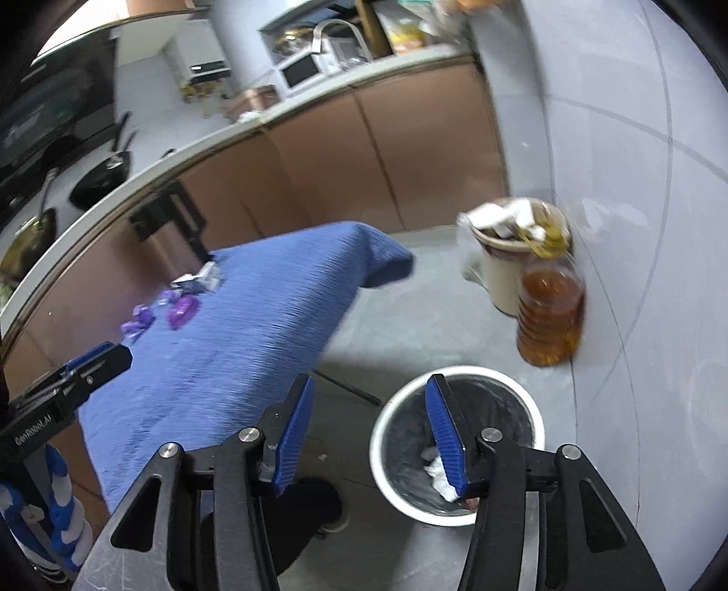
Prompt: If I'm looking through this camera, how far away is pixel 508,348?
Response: 27.7 inches

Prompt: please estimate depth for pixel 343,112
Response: 33.6 inches

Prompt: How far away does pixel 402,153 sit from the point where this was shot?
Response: 36.0 inches

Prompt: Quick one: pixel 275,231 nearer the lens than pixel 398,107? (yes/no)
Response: No

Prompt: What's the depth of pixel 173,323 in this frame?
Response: 16.8 inches

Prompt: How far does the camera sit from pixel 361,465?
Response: 23.9 inches

